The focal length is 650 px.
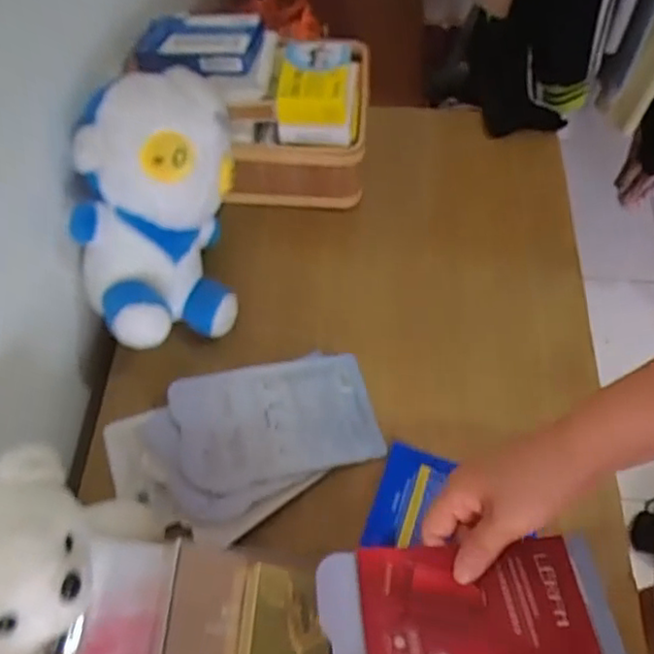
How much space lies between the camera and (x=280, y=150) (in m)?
0.72

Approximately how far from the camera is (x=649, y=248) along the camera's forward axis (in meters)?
1.38

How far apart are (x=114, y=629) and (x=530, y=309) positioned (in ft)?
1.73

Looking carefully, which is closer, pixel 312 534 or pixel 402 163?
pixel 312 534

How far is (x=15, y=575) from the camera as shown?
39.8cm

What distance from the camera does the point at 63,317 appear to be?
2.086 ft

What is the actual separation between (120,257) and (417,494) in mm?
357

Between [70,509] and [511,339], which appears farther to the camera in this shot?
[511,339]

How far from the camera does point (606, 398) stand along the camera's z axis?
0.41 metres

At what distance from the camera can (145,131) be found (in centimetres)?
59.9

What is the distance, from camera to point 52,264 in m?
0.61

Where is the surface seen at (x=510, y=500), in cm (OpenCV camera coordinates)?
(11.9, 11.2, 41.9)

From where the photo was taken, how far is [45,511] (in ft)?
1.42

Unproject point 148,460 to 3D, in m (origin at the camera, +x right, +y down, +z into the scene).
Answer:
(-0.164, 0.123, 0.599)

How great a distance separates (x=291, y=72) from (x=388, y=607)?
0.55 m

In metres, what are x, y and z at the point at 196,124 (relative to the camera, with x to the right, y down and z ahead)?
(-0.121, -0.188, 0.602)

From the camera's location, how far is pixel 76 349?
65.3cm

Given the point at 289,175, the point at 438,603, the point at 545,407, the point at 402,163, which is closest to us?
the point at 438,603

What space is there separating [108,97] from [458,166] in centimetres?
44.1

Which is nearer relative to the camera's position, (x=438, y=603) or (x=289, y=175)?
(x=438, y=603)

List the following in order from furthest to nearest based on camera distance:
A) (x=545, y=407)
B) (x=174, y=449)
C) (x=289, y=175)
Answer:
(x=289, y=175) > (x=545, y=407) > (x=174, y=449)

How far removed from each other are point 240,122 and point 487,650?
57.0 cm

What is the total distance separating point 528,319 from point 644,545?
0.62 m
